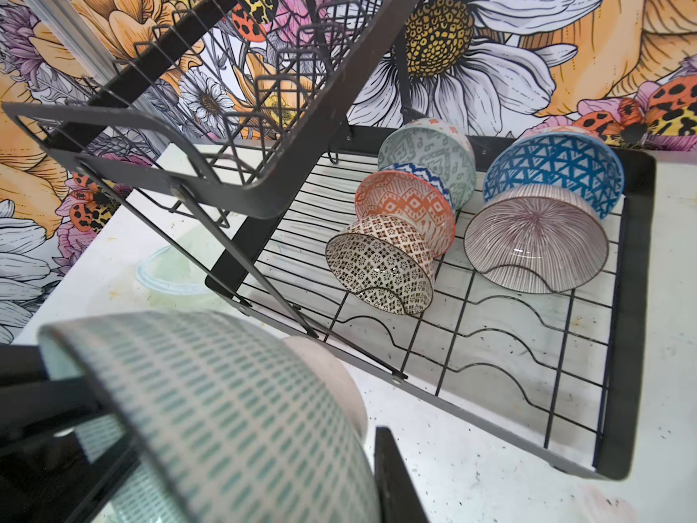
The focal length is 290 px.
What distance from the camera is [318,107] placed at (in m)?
0.134

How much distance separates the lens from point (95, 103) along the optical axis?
22.4 centimetres

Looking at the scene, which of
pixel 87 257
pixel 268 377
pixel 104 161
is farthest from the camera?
pixel 87 257

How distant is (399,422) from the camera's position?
0.284m

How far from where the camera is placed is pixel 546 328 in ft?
0.898

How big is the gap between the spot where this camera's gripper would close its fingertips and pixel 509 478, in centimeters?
23.5

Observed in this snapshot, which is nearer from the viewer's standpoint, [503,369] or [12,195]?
[503,369]

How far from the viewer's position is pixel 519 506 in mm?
229

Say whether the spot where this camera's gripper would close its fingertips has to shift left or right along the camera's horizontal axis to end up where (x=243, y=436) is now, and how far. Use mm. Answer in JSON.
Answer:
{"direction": "left", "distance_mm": 17}

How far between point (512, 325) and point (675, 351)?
13.5 centimetres

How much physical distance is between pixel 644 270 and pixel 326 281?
307 mm

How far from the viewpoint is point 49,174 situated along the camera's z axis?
1.847ft

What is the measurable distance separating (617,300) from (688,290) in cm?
8.4

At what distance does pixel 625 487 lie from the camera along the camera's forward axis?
0.219 m

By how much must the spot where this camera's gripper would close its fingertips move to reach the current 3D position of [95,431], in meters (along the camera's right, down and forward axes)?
(-0.082, -0.004, 0.002)

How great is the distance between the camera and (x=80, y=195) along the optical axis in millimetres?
609

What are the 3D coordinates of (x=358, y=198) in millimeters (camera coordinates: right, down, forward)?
(11, -66, 337)

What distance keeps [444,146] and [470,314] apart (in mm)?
193

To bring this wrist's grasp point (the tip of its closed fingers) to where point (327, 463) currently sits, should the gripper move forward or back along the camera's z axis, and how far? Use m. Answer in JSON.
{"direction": "back", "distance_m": 0.036}

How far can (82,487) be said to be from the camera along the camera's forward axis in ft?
0.303

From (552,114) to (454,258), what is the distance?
0.784 feet

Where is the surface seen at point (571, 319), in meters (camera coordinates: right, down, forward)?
(0.210, 0.051, 0.270)

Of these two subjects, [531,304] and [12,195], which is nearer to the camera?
[531,304]

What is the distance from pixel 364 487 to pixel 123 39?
774 millimetres

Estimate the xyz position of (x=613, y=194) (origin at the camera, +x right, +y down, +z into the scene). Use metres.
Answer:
(0.244, -0.058, 0.270)

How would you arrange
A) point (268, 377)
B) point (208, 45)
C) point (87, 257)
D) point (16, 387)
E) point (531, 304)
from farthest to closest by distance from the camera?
point (87, 257) → point (208, 45) → point (531, 304) → point (16, 387) → point (268, 377)

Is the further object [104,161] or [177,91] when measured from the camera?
[177,91]
